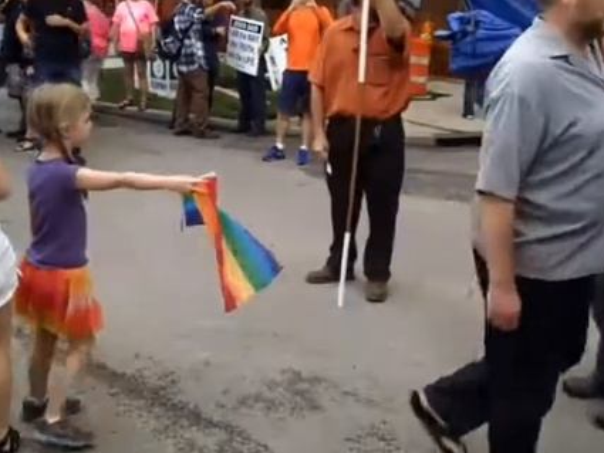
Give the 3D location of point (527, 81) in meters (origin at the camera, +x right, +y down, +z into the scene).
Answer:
(0.62, -0.40, 3.36)

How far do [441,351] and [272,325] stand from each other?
92 centimetres

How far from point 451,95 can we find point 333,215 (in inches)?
438

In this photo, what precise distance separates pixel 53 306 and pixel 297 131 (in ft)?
31.1

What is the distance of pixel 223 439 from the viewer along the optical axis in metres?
4.81

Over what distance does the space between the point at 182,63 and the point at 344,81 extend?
7.13 meters

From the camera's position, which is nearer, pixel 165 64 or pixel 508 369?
pixel 508 369

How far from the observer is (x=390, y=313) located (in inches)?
254

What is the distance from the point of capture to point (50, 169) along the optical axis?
4317 millimetres

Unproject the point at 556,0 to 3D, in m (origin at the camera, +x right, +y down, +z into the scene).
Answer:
(0.72, -0.64, 3.44)

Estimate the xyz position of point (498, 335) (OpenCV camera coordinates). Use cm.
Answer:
(59, 33, 365)

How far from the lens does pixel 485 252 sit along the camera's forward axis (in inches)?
141

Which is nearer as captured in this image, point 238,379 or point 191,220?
point 191,220

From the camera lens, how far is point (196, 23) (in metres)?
13.4

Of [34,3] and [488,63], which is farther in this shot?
[34,3]

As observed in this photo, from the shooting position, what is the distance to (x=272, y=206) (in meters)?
9.48

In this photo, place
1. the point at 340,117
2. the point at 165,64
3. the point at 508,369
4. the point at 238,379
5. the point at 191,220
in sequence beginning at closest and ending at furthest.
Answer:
the point at 508,369 → the point at 191,220 → the point at 238,379 → the point at 340,117 → the point at 165,64

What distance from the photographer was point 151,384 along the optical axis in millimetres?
5432

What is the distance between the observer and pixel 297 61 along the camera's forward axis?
39.6ft

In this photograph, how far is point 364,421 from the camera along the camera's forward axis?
497 centimetres

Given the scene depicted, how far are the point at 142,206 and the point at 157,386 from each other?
398 cm

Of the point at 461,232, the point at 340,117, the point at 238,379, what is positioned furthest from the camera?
the point at 461,232

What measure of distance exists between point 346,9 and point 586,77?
369 centimetres
